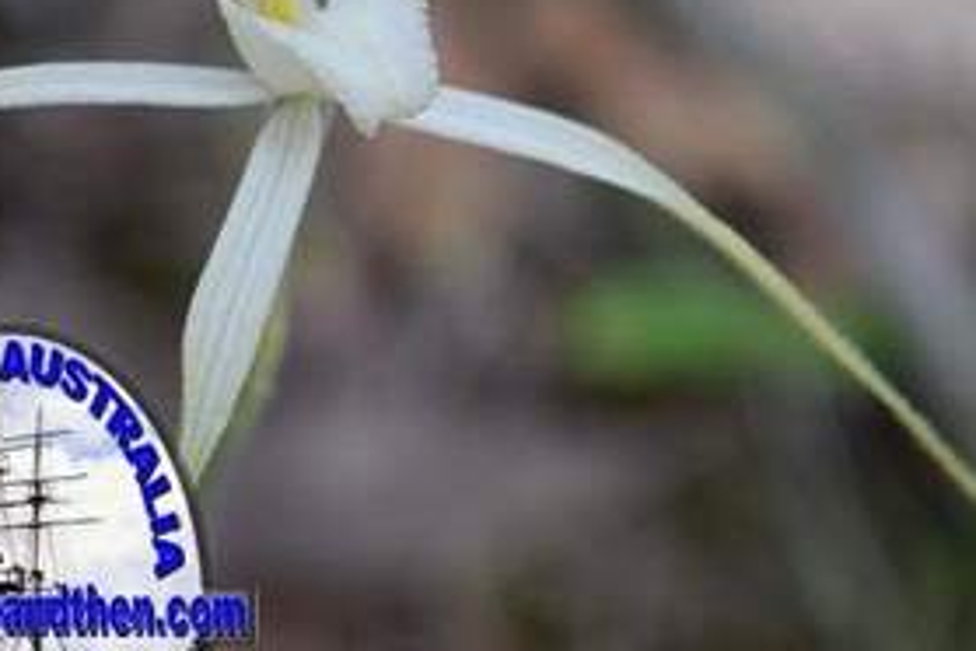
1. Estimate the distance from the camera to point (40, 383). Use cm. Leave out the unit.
26.9
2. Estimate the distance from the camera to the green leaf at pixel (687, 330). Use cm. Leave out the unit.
47.0
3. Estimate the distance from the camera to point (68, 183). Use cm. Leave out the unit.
48.5
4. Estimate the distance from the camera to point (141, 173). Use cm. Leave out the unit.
49.2
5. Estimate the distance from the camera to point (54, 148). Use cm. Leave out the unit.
49.0
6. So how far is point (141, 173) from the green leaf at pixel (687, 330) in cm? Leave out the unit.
7.2
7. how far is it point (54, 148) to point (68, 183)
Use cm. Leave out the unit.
0.7
